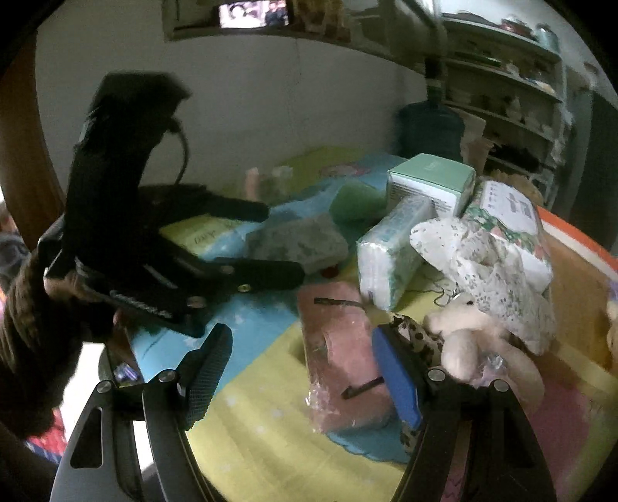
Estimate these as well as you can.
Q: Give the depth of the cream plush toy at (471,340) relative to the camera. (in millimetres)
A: Roughly 76 millimetres
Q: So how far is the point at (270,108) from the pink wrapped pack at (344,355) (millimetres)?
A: Roughly 408 millimetres
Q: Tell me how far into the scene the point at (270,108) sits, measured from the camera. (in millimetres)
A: Roughly 354 millimetres
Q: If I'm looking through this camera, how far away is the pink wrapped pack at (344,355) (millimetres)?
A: Roughly 115 millimetres
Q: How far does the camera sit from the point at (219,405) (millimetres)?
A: Roughly 112 millimetres
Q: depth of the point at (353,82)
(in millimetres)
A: Roughly 486 millimetres
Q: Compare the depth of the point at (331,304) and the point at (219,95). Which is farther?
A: The point at (219,95)
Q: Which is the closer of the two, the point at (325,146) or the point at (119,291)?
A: The point at (119,291)
